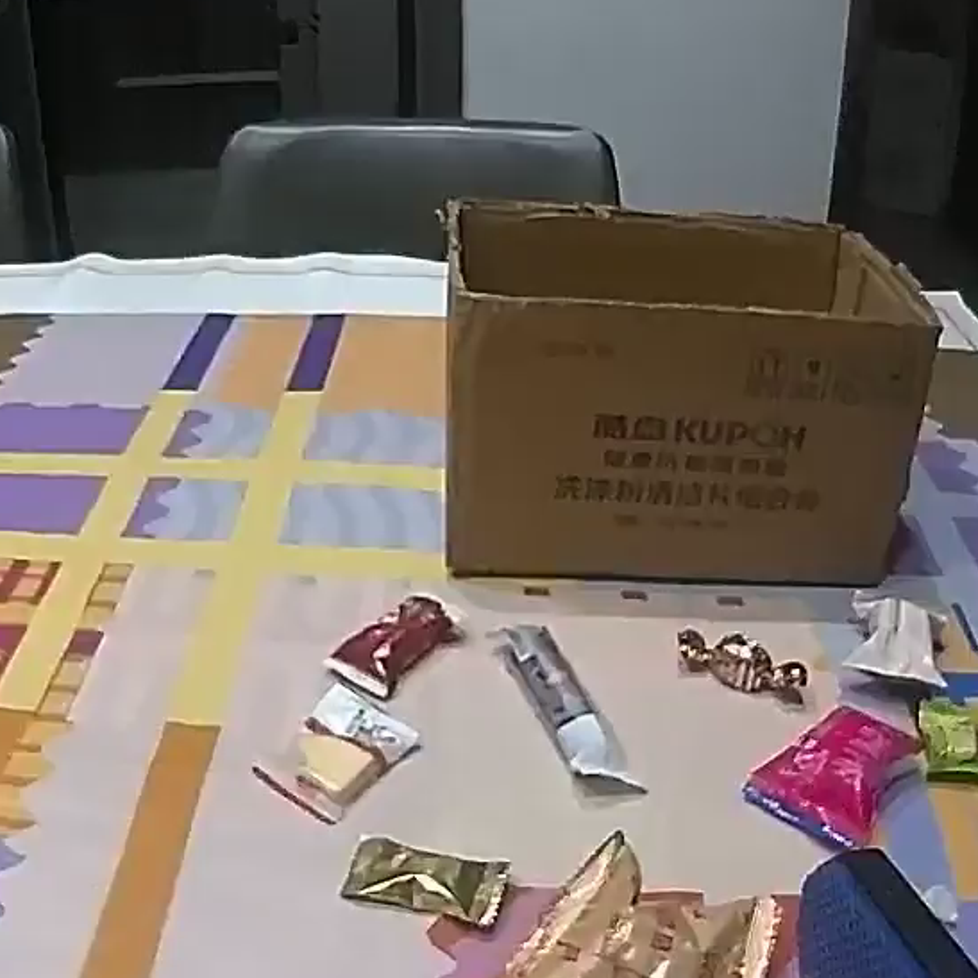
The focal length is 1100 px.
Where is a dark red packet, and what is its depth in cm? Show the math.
Location: (397, 639)
Opposite edges: (349, 683), (442, 604)
Size in pixels = sqrt((442 - 349)^2 + (683 - 604)^2) = 122 px
Real size ≈ 5.8 cm
Distance from the camera = focal length * real size / size in pixels = 1100 * 5.8 / 122 = 52.3 cm
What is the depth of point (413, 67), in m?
1.562
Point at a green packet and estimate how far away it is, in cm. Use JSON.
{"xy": [957, 735], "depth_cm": 42.7}
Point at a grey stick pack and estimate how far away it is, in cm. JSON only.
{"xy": [564, 703], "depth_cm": 45.6}
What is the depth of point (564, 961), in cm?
34.0
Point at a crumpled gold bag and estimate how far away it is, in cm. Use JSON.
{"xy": [642, 962], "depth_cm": 33.0}
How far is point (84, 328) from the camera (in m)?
0.854
